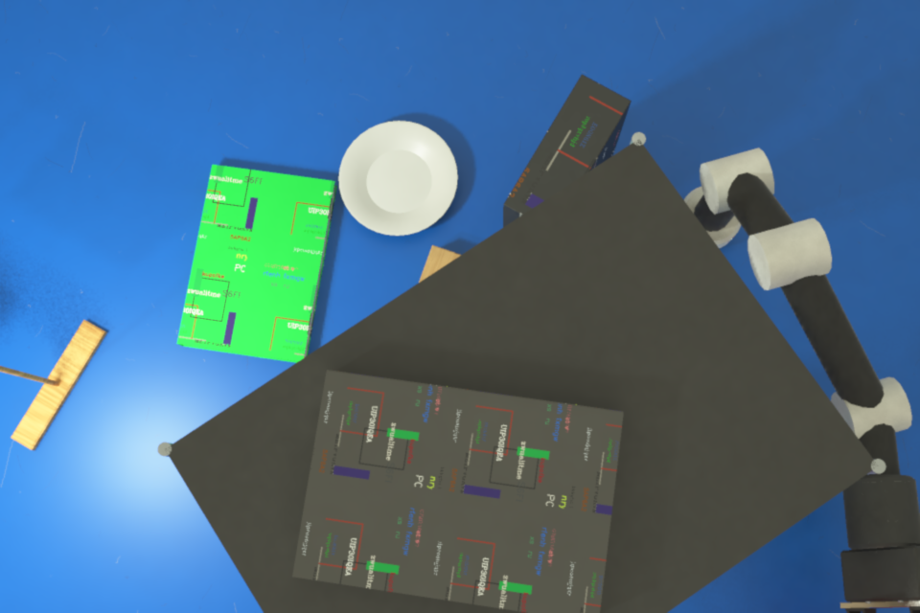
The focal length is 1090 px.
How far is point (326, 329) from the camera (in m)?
1.296
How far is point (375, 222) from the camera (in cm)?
130.2
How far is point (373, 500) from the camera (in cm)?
72.0
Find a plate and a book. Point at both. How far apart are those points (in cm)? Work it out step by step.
Plate: at (398, 178), depth ≈ 132.2 cm
Book: at (258, 263), depth ≈ 129.3 cm
Offset in the image plane ≈ 19.4 cm
Depth offset = 132.2 − 129.3 = 2.9 cm
Straight-line distance = √(offset in the image plane² + depth offset²) = √(19.4² + 2.9²) = 19.6 cm
